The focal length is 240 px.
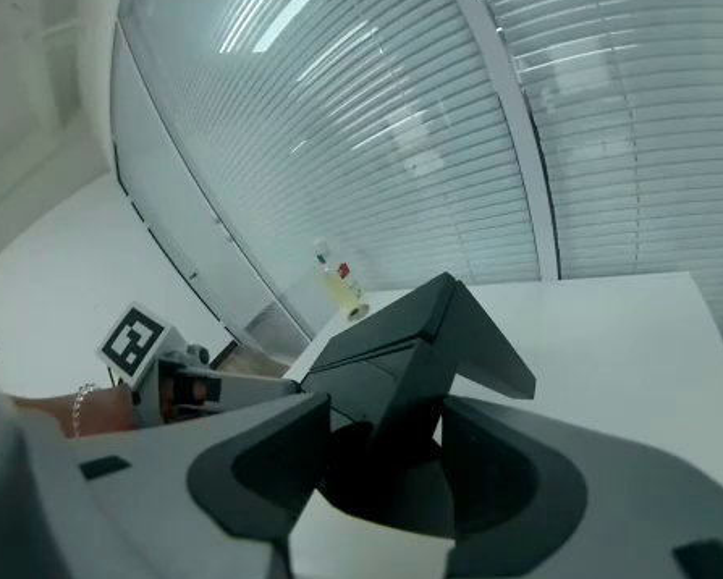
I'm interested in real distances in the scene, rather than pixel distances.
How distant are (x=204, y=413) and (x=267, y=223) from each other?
0.758 meters

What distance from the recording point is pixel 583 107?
0.212 metres

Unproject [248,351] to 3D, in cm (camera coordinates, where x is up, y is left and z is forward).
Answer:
(-67.9, 124.6, 256.5)

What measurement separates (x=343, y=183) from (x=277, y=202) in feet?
0.924

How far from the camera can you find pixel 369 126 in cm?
42.7

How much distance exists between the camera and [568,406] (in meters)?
0.217

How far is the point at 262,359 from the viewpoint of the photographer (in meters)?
2.268

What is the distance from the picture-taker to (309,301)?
102.9cm

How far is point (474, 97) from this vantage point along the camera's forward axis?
29.8cm

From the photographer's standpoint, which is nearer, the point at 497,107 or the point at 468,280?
the point at 497,107

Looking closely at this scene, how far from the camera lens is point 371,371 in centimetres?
10.9

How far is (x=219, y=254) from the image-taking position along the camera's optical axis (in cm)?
126.3

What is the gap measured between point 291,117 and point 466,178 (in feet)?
1.383

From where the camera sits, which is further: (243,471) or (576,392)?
(576,392)

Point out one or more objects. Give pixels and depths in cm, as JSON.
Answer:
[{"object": "telephone", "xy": [406, 351], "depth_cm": 9.9}]

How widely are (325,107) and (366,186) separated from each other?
0.193 m

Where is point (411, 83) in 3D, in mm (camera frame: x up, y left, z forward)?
(351, -76, 333)

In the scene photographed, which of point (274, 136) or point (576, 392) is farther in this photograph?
point (274, 136)
